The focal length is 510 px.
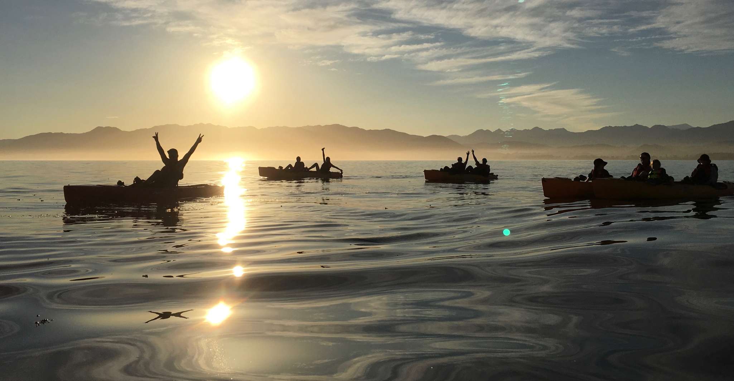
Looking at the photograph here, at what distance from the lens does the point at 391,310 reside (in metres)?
4.98

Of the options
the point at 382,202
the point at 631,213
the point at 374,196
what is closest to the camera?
the point at 631,213

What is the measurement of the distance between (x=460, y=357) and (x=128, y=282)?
4450 millimetres

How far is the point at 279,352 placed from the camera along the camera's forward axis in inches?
152

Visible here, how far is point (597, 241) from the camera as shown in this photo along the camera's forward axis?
864cm

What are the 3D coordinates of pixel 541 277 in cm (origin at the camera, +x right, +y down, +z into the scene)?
(212, 106, 615)

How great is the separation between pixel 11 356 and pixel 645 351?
4.67 metres

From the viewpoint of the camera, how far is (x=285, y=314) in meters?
4.90

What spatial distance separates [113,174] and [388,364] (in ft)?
218

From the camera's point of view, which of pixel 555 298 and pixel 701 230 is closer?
pixel 555 298

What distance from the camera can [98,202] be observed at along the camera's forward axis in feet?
61.0

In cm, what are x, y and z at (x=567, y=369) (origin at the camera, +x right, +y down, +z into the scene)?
(137, 122, 345)

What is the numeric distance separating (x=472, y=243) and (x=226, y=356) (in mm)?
6295

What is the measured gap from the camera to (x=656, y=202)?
678 inches

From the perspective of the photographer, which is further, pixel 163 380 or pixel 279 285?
pixel 279 285

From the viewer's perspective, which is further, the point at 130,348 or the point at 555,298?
the point at 555,298

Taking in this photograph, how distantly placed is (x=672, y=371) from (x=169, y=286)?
16.9ft

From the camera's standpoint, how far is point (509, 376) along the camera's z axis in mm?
3359

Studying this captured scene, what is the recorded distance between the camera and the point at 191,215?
51.9 feet

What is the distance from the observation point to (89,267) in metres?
7.41

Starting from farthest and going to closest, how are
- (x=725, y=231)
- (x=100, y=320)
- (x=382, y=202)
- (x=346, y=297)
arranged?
1. (x=382, y=202)
2. (x=725, y=231)
3. (x=346, y=297)
4. (x=100, y=320)

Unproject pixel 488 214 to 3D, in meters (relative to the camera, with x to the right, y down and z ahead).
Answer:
(3.64, 0.72, 15.17)

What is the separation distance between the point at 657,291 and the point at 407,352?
321 centimetres
